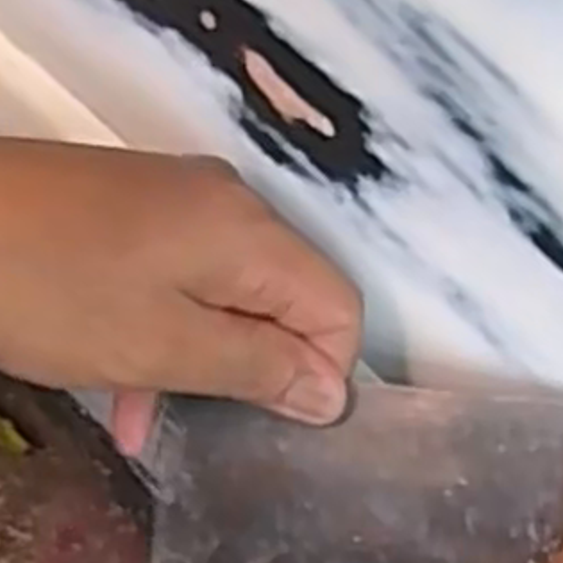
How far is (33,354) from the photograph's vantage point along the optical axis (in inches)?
12.67

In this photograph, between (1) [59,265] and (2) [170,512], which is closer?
(1) [59,265]

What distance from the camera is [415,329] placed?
0.362 m

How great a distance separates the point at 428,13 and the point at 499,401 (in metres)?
0.108

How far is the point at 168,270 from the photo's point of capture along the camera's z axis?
0.317 m

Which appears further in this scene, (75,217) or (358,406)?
(358,406)

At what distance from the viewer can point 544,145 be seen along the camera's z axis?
11.56 inches

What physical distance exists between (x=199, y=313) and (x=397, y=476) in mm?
73

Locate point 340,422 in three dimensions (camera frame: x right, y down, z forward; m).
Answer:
(0.017, 0.040, 0.354)

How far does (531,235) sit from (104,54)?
5.70 inches

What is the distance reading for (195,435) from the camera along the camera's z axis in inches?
14.46

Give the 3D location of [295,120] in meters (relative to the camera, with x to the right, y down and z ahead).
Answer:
(0.004, -0.044, 0.346)

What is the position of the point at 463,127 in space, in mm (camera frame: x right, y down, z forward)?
(44, -37, 308)

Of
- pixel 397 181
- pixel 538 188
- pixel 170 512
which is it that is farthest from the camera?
pixel 170 512

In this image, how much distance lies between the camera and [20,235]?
1.043ft

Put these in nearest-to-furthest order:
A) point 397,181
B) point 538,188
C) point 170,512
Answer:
1. point 538,188
2. point 397,181
3. point 170,512

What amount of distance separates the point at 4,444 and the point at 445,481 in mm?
1214

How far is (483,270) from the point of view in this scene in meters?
0.332

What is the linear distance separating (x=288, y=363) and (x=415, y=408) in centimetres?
3.8

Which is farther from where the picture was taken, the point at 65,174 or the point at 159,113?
the point at 159,113

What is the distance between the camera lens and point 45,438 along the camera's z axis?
1493 mm

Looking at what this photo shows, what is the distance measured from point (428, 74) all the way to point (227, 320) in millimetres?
85

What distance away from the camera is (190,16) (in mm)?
350
